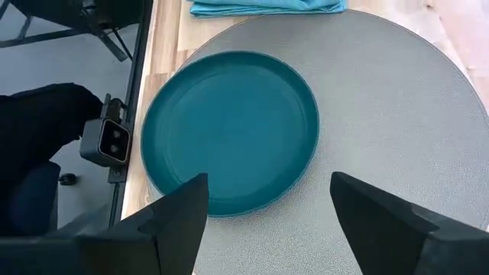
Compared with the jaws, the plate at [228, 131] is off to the left.
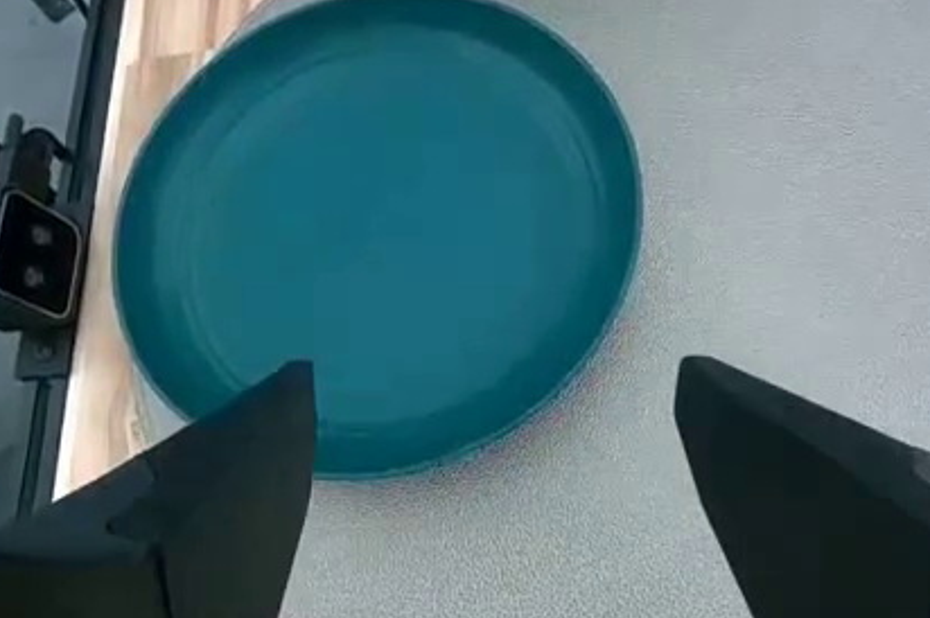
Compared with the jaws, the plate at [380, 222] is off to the left.
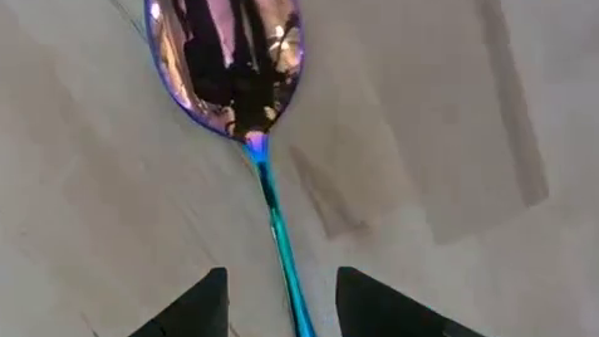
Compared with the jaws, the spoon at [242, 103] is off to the left.
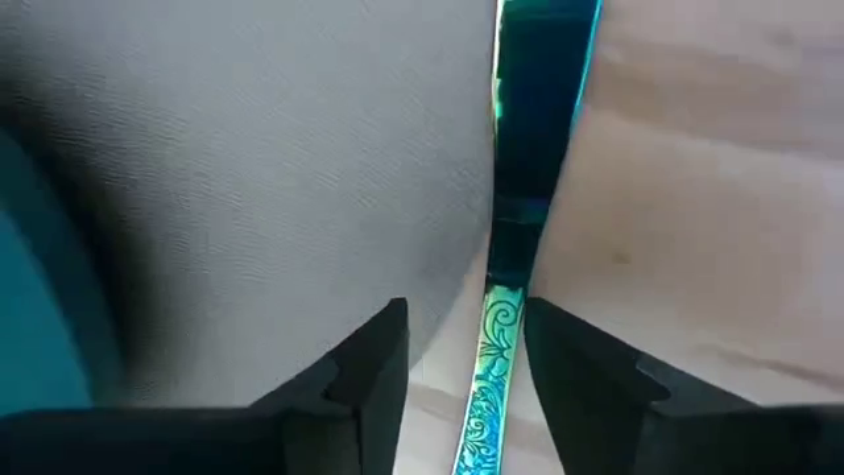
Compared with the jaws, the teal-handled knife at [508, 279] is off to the right.
